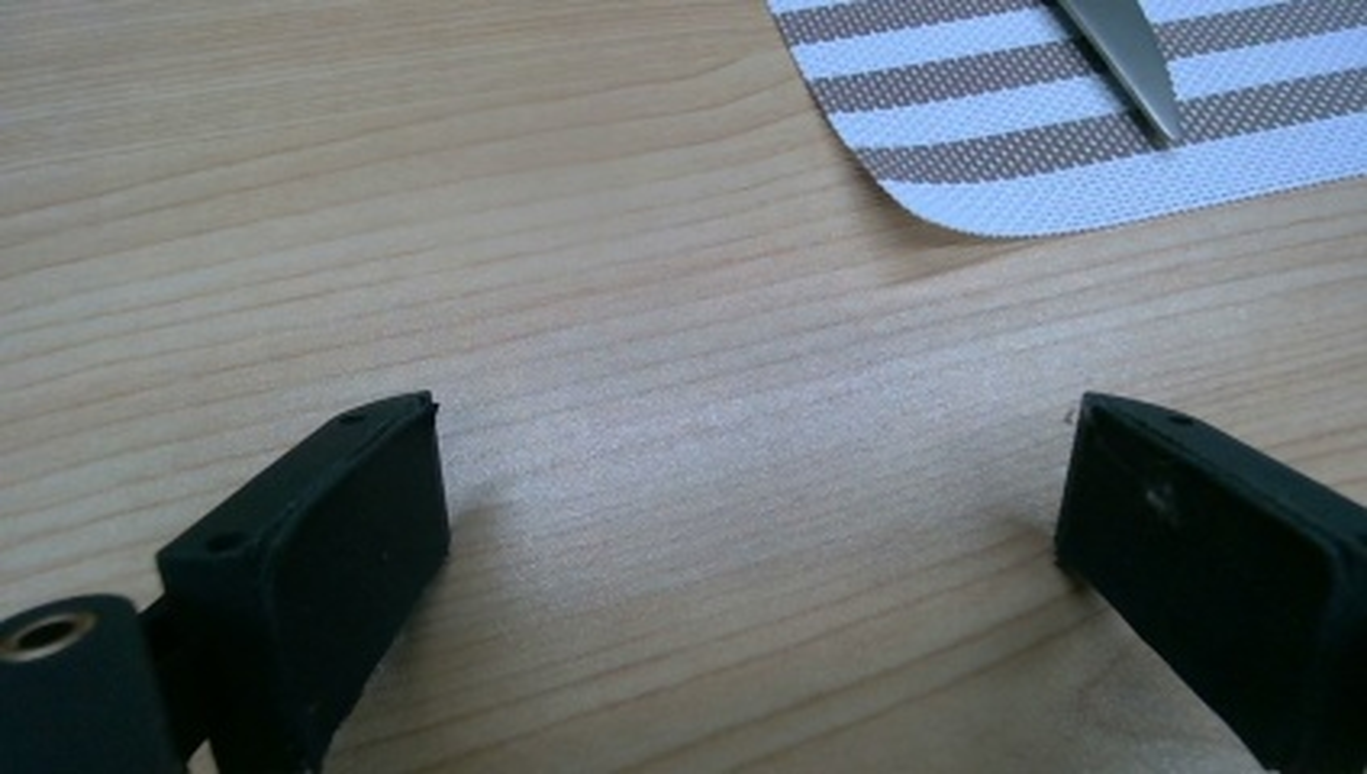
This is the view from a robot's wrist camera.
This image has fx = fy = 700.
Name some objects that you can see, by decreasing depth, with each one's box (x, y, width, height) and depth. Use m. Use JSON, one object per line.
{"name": "silver metal utensil", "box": [1057, 0, 126, 142], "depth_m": 0.141}
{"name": "striped placemat", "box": [771, 0, 596, 235], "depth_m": 0.137}

